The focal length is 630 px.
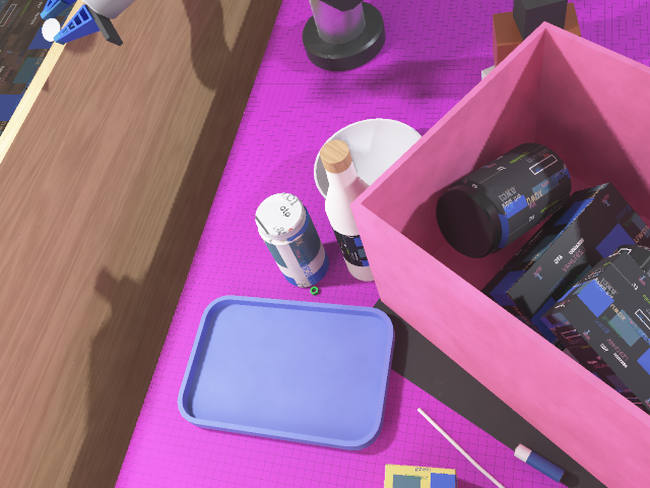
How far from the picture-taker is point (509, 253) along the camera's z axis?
0.793m

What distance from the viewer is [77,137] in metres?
0.808

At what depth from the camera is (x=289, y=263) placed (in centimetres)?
77.5

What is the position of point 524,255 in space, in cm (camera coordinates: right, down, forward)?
(22.1, 1.3, 70.4)

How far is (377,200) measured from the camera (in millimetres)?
635

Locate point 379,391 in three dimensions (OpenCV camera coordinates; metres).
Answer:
(0.063, 0.173, 0.739)

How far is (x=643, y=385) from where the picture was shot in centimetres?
54.0

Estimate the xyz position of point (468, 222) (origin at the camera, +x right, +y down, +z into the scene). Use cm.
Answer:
(15.3, -2.3, 67.7)

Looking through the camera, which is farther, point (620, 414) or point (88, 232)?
point (88, 232)

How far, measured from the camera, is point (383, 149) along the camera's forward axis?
900 millimetres

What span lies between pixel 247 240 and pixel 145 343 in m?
0.257

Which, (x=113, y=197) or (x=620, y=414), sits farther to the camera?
(x=113, y=197)

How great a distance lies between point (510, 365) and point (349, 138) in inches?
16.48

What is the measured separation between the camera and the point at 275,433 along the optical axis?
0.725 meters

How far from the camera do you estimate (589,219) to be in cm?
68.2

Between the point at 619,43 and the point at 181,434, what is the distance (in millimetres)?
817

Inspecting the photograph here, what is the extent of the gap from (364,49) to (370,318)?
0.446 metres

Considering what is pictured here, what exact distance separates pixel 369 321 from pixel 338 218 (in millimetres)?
156

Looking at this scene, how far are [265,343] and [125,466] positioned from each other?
8.75 inches

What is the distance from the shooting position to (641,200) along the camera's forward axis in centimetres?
76.2
